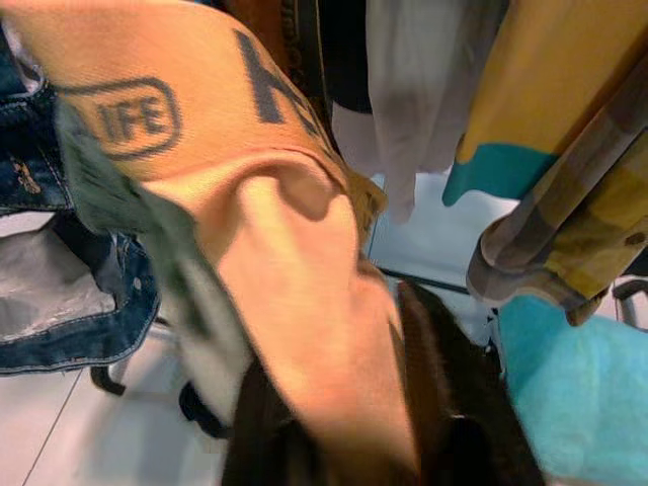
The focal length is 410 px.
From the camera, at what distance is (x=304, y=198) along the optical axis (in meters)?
0.08

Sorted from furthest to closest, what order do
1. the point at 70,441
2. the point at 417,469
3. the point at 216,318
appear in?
the point at 70,441
the point at 216,318
the point at 417,469

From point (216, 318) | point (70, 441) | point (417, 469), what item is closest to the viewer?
point (417, 469)

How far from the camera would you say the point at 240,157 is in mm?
82

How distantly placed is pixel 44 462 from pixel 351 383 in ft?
3.27

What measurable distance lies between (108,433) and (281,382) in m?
0.93

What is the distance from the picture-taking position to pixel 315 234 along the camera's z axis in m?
0.08

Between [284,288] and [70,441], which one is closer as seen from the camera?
[284,288]

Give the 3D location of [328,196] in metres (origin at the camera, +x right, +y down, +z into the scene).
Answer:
(0.001, -0.008, 0.086)

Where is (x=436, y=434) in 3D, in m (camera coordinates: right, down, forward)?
(0.017, 0.030, 0.063)

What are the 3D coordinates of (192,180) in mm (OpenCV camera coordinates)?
(-26, -11, 80)

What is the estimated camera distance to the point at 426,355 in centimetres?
7.2

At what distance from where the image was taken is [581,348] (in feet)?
1.94

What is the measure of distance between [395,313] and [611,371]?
65.1 cm

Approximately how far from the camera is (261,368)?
2.77 inches

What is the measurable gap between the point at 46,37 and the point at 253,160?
46mm

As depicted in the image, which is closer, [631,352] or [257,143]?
[257,143]

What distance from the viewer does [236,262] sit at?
0.08 meters

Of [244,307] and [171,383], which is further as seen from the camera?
[171,383]

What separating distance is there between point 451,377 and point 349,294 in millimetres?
22

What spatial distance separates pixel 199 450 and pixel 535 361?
624 millimetres

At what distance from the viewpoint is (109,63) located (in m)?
0.08

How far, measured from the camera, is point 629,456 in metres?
0.56
